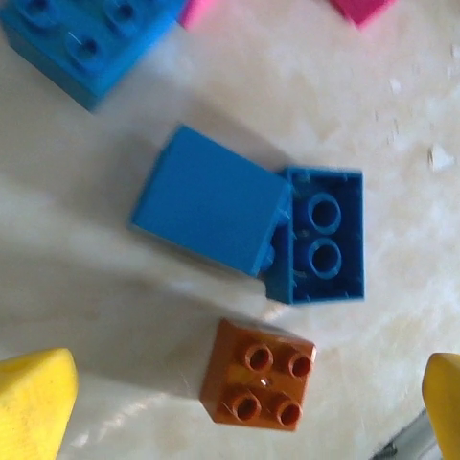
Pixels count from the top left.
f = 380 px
Operator: Does the blue block at (x=209, y=200) measure more than 2.8 cm in width? Write 1 for yes and 0 for no.
Robot: 1
Operator: Please state whether the orange-brown brick at (x=260, y=366) is down or up from the blue block at (x=209, y=200) in the image frame.
Robot: down
